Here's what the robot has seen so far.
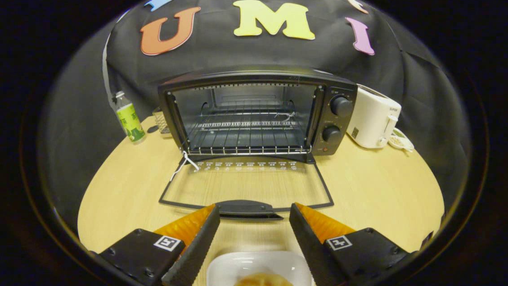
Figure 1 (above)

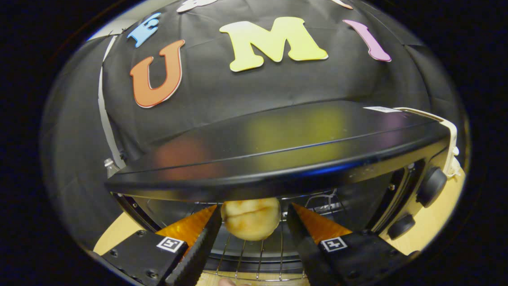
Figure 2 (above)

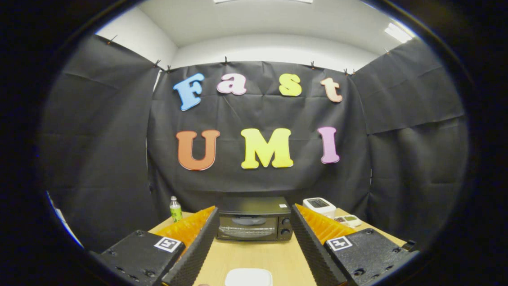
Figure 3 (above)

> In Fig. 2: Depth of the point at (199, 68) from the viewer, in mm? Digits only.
442
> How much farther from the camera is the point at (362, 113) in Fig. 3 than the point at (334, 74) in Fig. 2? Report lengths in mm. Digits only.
646
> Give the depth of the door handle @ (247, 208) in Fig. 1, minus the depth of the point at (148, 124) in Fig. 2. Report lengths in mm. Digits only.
-332
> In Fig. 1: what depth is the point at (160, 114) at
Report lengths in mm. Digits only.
373
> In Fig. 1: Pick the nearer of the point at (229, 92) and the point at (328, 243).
point at (328, 243)
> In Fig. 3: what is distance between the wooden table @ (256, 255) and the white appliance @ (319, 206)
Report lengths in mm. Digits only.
387
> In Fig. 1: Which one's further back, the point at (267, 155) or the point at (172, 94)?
point at (267, 155)
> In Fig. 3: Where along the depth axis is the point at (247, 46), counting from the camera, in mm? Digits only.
1325
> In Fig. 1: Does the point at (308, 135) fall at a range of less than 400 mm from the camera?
Yes.
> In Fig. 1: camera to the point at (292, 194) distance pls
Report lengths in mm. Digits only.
228
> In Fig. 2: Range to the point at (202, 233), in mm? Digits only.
84
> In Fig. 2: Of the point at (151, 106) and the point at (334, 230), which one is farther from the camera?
point at (151, 106)
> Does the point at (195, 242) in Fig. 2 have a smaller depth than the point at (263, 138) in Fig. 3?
Yes.
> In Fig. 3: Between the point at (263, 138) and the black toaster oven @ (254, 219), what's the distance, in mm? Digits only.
666
